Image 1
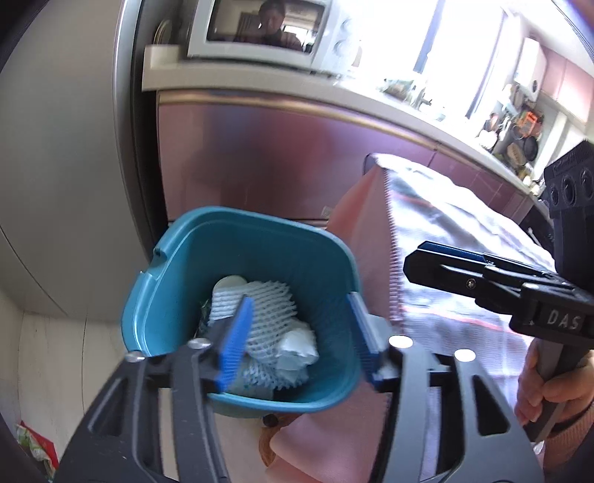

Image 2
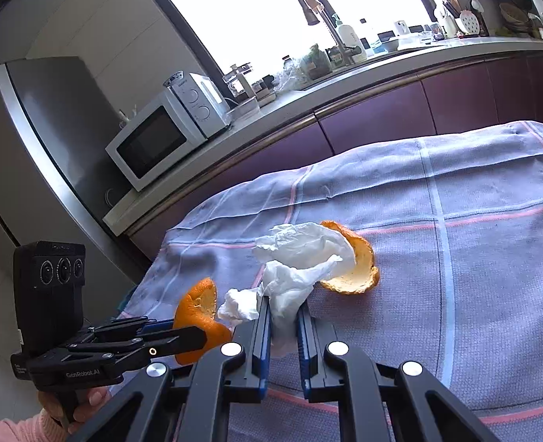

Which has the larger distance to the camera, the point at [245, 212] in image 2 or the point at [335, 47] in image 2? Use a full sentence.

When the point at [245, 212] in image 2 and the point at [335, 47] in image 2 are compared by camera distance, the farther is the point at [335, 47] in image 2.

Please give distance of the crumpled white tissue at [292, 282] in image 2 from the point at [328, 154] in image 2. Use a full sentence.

The segment joining the crumpled white tissue at [292, 282] in image 2 and the point at [328, 154] in image 2 has a length of 0.581 metres.

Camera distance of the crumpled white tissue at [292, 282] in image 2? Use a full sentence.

From the lens, the crumpled white tissue at [292, 282] in image 2 is about 0.111 metres away.

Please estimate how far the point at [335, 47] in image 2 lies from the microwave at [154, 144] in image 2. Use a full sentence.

The vector from the point at [335, 47] in image 2 to the microwave at [154, 144] in image 2 has a length of 0.867 metres.

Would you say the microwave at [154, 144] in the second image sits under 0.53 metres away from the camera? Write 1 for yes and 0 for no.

0

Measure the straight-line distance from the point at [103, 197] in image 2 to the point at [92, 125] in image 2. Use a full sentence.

As the crow flies, the point at [103, 197] in image 2 to the point at [92, 125] in image 2 is 0.389 metres.

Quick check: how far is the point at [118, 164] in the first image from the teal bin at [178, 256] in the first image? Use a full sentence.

The direct distance between the point at [118, 164] in the first image and the teal bin at [178, 256] in the first image works out to 0.243 metres.

